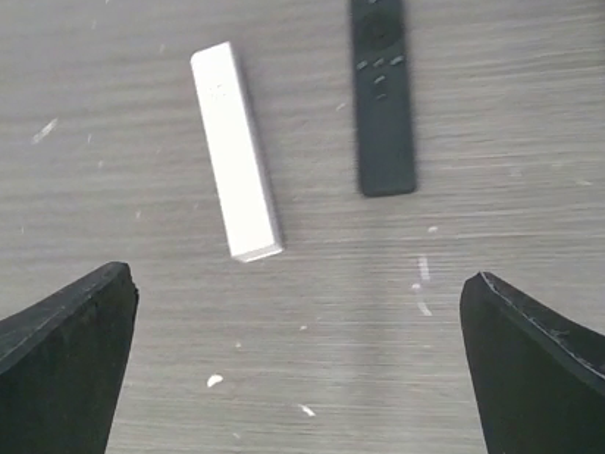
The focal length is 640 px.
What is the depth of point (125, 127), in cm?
47.9
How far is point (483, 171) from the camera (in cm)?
40.4
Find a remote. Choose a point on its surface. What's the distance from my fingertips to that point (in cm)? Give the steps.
Where the fingertips would meet: at (296, 285), depth ≈ 14.9 cm
Remote: at (376, 5), depth ≈ 44.3 cm
Forward = object depth − fingertip depth = 44.3 − 14.9 = 29.4 cm
Right of the fingertips ≈ 5.0 cm
Down from the fingertips ≈ -16.2 cm
Total distance = √(forward² + right² + down²) = √(29.4² + 5.0² + (-16.2)²) = 33.9 cm
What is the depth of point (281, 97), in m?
0.453
